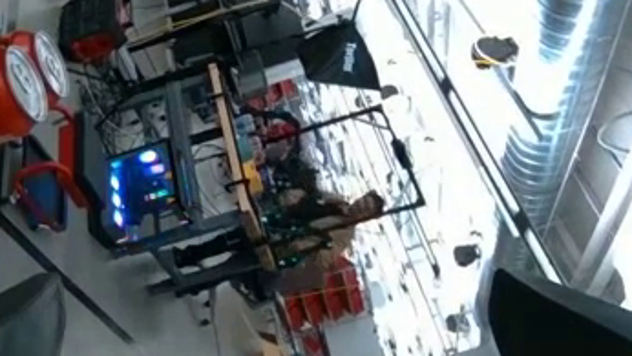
The extra depth of pixel column 400, row 168 over pixel column 262, row 190 is 129 cm.
Between pixel column 262, row 190 and pixel column 94, row 39, the distance is 125 cm.
Measured from the camera, the closer of pixel column 53, row 263 and pixel column 242, row 52 is pixel column 53, row 263.
Looking through the camera, pixel column 296, row 172 is about 348 cm away.
The distance between the lens and pixel column 552, row 20 is 348 cm.
The depth of pixel column 94, row 39 is 315 cm.
The Euclidean distance from pixel column 400, row 168 to pixel column 296, row 172 measures 133 cm.
